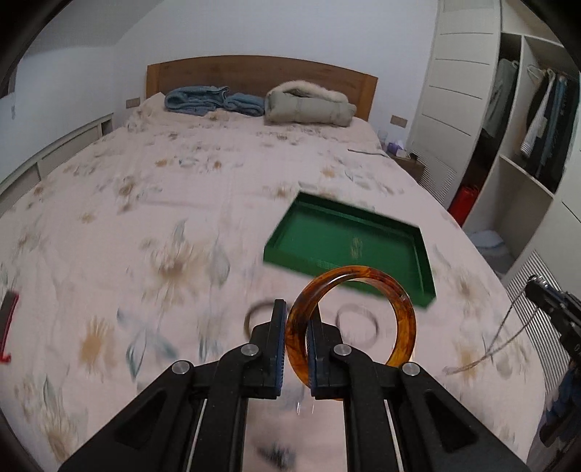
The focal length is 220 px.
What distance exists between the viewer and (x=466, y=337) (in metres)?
0.291

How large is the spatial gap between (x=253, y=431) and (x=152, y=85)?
2158mm

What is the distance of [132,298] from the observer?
263 mm

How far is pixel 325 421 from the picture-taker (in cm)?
19.7

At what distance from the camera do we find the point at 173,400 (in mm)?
45

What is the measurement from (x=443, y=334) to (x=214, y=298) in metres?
0.373

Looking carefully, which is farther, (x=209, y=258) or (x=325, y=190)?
(x=325, y=190)

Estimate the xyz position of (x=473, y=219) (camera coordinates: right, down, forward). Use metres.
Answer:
(1.218, -0.194, 1.167)

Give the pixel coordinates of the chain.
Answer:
(501, 338)

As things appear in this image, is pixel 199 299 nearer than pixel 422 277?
Yes

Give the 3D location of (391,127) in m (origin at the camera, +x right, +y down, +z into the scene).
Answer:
(0.855, -1.068, 1.667)

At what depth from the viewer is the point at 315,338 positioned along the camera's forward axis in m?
0.084

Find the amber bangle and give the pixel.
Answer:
(367, 320)

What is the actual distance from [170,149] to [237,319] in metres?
0.792

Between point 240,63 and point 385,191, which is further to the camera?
point 240,63

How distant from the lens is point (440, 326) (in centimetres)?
30.9

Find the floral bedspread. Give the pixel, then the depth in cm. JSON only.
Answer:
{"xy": [145, 203], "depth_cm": 44.4}

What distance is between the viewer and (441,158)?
4.423 ft

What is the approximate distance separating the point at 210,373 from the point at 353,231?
449 mm

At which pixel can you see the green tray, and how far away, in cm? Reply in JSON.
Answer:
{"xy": [425, 269], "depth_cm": 38.9}

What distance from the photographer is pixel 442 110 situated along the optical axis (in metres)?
1.236
